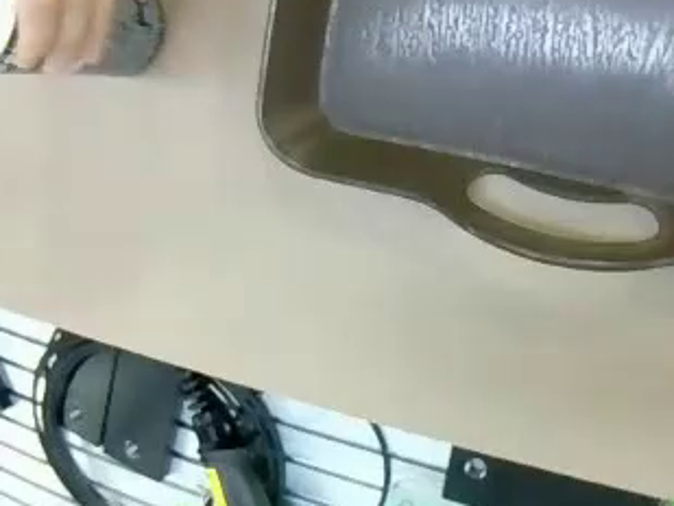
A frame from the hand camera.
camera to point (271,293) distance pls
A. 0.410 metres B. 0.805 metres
A
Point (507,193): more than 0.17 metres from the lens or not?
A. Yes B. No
A
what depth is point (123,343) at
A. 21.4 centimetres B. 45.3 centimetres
B
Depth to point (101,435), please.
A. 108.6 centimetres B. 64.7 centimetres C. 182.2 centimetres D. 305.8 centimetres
B
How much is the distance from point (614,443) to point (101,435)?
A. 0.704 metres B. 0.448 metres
B
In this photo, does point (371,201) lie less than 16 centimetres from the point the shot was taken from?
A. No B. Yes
A
